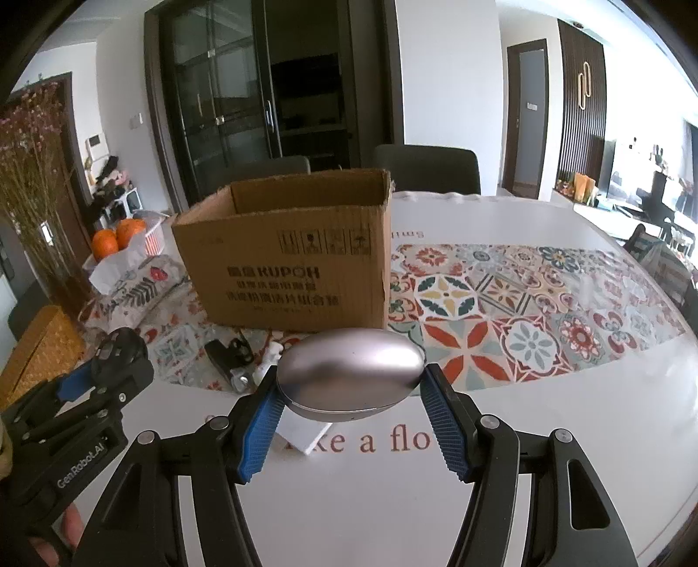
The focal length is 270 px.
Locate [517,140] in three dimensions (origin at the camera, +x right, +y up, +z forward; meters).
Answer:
(2.206, 2.150, 2.643)

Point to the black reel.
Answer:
[120,349]

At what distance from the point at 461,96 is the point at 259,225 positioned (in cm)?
149.0

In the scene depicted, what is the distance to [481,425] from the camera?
0.068 metres

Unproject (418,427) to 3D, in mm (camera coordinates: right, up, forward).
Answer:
(58, -112, 214)

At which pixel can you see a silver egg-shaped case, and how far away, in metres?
[351,371], 0.090 metres

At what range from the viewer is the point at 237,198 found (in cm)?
34.8

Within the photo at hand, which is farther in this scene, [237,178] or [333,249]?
[237,178]

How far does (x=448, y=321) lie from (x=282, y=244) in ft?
0.681

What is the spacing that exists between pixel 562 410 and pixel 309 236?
30.3 centimetres

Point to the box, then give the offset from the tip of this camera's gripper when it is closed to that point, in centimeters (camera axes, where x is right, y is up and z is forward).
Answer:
(288,266), offset (-6.2, 6.8, 11.7)

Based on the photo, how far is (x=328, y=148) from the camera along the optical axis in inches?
110.72

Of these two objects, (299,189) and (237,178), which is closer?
(299,189)

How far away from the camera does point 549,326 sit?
28.3 cm

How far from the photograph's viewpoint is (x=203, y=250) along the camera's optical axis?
245 millimetres

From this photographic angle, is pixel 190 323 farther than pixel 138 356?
Yes

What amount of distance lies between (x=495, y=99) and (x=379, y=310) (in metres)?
1.575

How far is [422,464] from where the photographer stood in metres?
0.187

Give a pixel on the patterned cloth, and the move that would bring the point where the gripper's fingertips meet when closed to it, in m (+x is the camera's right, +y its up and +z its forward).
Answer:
[524, 314], offset (0.225, 0.018, 0.175)

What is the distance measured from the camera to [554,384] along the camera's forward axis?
22.1cm

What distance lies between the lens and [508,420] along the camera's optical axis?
0.203 metres
